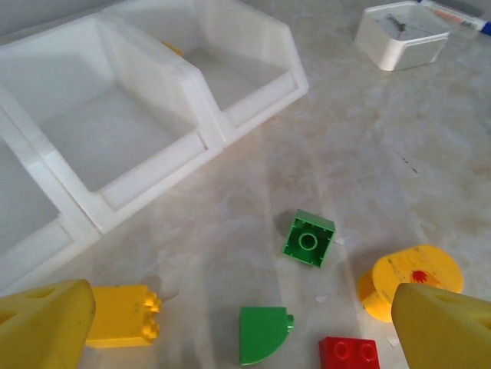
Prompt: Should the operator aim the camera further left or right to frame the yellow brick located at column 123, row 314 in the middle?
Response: Left

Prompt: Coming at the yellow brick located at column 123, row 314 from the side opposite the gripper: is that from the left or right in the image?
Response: Left

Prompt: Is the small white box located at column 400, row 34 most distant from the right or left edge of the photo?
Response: Left

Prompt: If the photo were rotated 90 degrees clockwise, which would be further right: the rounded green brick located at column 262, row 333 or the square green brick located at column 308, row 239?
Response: The square green brick

